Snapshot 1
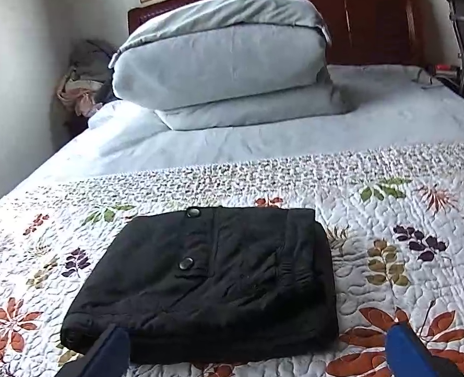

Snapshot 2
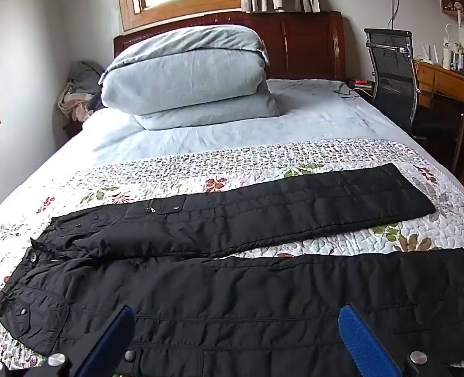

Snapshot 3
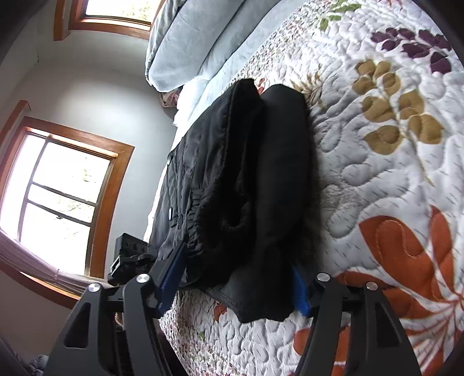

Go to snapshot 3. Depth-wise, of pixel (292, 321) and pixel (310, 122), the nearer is pixel (292, 321).
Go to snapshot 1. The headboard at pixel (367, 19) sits 1.62 metres from the camera.
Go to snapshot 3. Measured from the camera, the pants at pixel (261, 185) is 0.11 metres away.
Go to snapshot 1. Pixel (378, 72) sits 1.47 metres from the camera.
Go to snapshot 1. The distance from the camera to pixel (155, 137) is 1.13 metres.
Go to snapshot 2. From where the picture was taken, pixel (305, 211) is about 0.48 metres away.
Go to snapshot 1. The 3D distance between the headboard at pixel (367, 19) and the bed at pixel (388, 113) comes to 1.09 metres.
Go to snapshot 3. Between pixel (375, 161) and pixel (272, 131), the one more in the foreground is pixel (375, 161).
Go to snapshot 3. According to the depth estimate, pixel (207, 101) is 0.68 metres from the camera.
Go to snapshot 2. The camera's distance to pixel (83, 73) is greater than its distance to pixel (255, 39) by 0.88 metres.
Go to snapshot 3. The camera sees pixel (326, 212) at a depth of 0.11 metres.
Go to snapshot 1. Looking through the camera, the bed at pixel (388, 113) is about 0.93 metres away.
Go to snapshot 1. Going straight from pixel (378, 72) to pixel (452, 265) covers 1.40 metres.
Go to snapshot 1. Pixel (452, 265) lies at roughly 0.35 metres from the camera.
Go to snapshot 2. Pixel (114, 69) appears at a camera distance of 0.96 metres.
